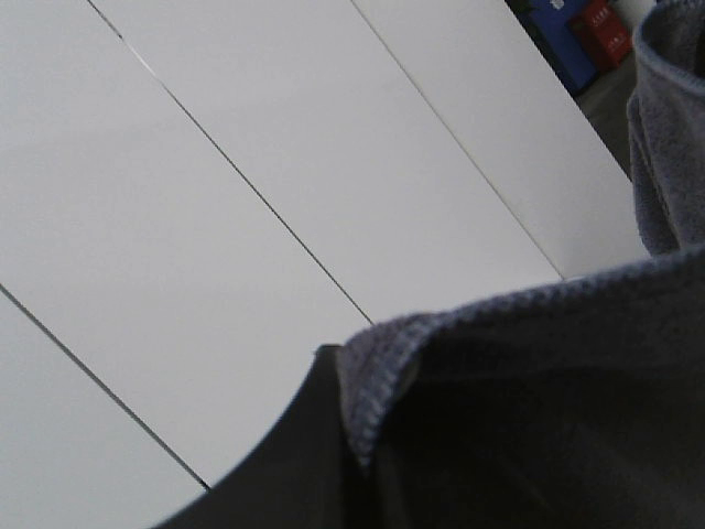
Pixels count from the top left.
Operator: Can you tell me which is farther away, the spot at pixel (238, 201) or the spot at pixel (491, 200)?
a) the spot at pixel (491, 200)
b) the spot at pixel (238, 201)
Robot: a
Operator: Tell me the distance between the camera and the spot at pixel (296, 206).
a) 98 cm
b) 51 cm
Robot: a
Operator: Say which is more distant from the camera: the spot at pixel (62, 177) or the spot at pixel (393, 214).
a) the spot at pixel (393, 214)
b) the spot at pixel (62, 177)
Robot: a
